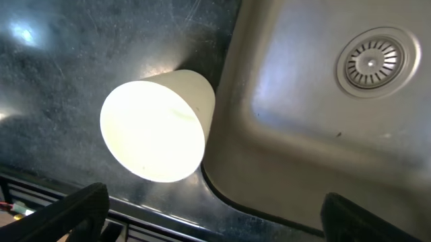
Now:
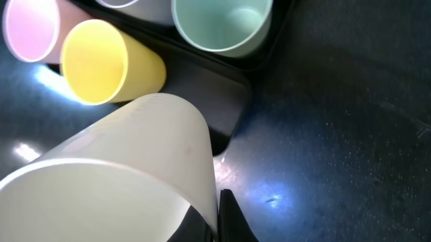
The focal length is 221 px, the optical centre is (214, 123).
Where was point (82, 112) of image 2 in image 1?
out of view
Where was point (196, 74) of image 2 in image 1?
out of view
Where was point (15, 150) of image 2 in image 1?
out of view
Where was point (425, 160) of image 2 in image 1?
out of view
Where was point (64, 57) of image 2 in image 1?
out of view
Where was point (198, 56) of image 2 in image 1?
out of view
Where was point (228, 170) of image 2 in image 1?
out of view
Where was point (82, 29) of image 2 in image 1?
out of view
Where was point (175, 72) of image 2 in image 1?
out of view
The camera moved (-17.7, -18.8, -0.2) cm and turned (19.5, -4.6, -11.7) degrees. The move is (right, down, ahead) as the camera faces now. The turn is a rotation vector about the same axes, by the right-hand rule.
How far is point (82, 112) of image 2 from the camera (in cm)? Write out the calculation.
Match in image 1: out of view, so can't triangulate
Depth ≈ 31.3 cm
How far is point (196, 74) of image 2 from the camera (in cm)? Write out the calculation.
Match in image 1: out of view, so can't triangulate
Depth ≈ 26.0 cm
